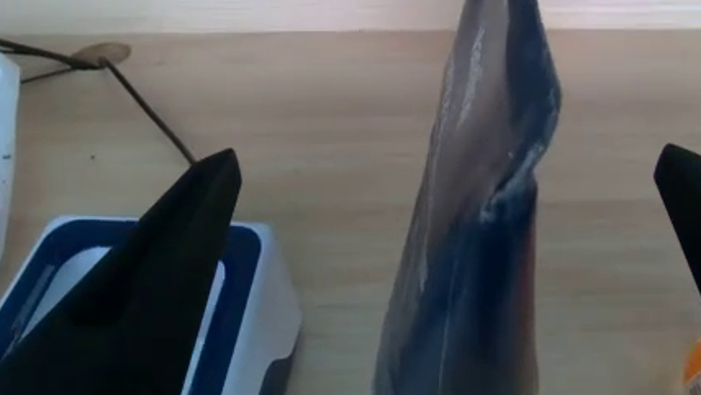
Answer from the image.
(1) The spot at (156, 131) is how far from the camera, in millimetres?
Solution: 391
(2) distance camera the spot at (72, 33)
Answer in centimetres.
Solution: 50.8
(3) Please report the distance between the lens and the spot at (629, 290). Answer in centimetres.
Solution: 26.5
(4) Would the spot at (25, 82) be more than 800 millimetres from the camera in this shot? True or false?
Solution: false
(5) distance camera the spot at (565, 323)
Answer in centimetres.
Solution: 25.3
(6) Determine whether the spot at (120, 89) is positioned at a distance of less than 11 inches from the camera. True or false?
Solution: false
